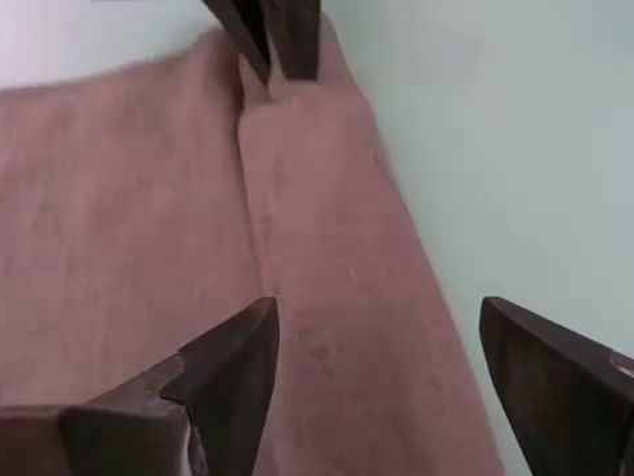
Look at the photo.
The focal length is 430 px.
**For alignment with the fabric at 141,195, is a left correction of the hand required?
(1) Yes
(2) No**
1

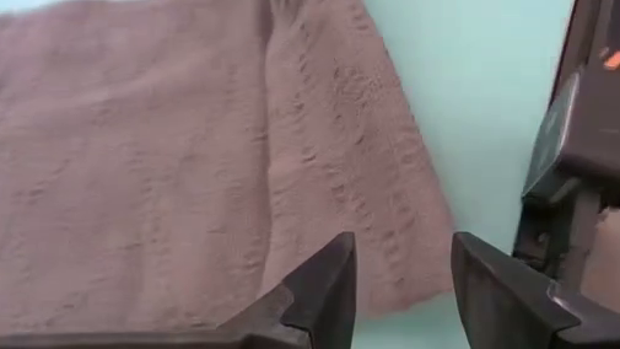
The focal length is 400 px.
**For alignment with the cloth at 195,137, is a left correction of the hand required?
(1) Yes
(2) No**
1

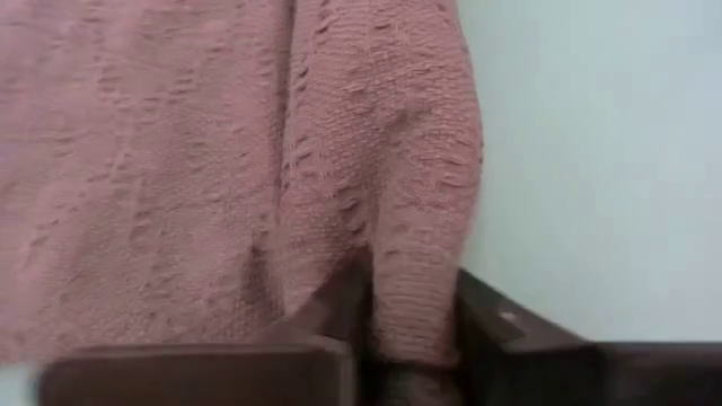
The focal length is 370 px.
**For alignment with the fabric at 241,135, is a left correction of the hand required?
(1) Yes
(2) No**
1

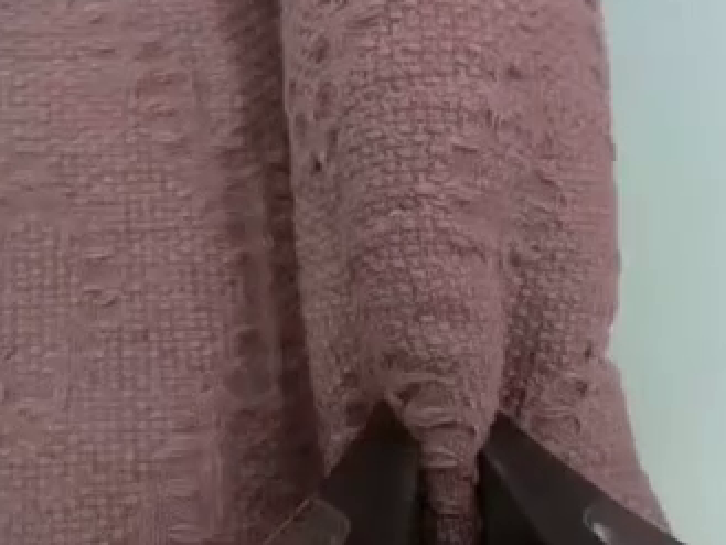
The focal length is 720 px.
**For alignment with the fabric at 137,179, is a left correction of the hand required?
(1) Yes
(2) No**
1

